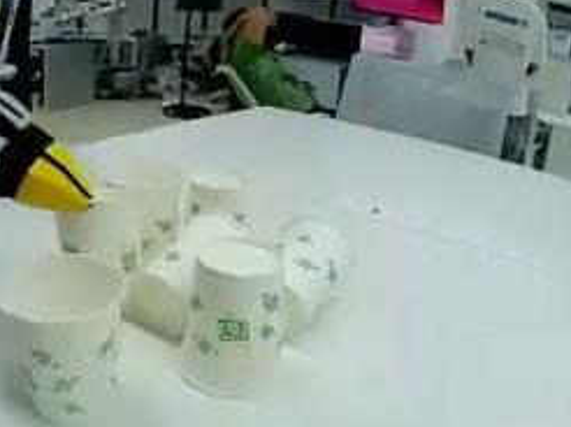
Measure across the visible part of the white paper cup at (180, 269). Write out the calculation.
True span ~ 10.4 cm
Endpoints: (143, 328), (215, 214)
Apparent span = sqrt((215 - 143)**2 + (328 - 214)**2) = 135 px
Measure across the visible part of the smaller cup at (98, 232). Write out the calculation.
True span ~ 5.9 cm
Endpoints: (59, 232), (140, 232)
Apparent span = 140 - 59 = 81 px
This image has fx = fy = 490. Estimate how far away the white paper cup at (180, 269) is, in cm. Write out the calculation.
Depth = focal length * true span / apparent span = 490 * 10.4 / 135 = 37.7 cm
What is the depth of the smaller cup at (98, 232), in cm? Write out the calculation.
Depth = focal length * true span / apparent span = 490 * 5.9 / 81 = 35.7 cm
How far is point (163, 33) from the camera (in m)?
5.08
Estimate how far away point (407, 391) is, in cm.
31.2
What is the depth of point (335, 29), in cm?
444.6
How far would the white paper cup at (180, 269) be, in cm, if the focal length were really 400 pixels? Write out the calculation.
Depth = focal length * true span / apparent span = 400 * 10.4 / 135 = 30.8 cm
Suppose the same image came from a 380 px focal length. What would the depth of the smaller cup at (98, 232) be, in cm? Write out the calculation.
Depth = focal length * true span / apparent span = 380 * 5.9 / 81 = 27.7 cm
